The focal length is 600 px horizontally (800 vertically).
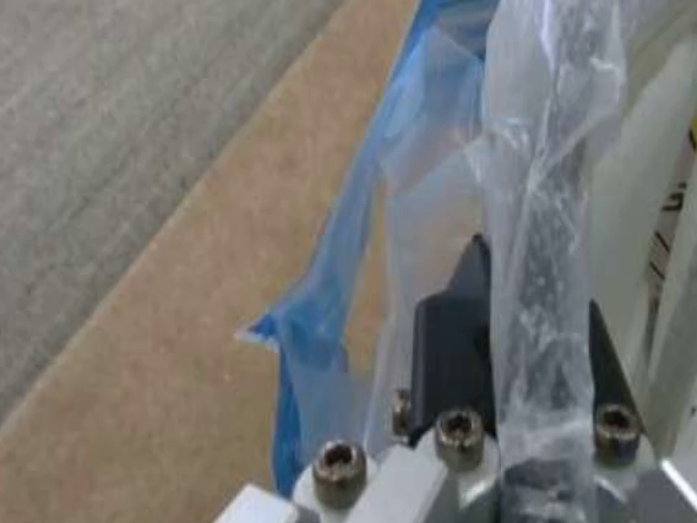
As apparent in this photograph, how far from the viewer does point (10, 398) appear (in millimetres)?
559

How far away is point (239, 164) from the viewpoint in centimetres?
67.7

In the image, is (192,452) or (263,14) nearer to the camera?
(192,452)

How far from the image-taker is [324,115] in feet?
2.334

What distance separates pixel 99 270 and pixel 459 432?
0.588 metres

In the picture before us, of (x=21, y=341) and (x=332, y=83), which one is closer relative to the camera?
(x=21, y=341)

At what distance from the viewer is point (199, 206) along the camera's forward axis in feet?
2.131

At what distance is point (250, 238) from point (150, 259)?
0.316 feet

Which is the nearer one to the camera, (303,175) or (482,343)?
(482,343)

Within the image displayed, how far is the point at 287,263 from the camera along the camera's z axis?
23.26 inches

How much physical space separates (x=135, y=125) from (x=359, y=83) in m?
0.260

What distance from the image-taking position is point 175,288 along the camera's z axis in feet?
1.951

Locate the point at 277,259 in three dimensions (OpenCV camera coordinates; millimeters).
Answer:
(-65, -2, 597)

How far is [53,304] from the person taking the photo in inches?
24.01

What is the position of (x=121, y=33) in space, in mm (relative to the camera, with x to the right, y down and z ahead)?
(-290, -223, 850)

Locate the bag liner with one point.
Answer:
(546,246)

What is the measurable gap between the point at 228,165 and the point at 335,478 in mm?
606

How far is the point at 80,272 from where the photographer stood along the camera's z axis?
0.627m
